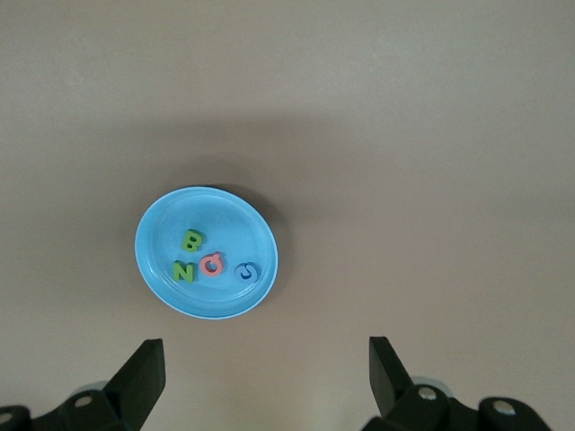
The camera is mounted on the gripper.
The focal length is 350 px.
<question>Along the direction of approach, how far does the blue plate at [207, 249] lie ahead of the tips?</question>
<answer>Roughly 13.0 inches</answer>
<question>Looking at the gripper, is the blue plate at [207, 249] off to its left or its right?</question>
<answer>Left</answer>
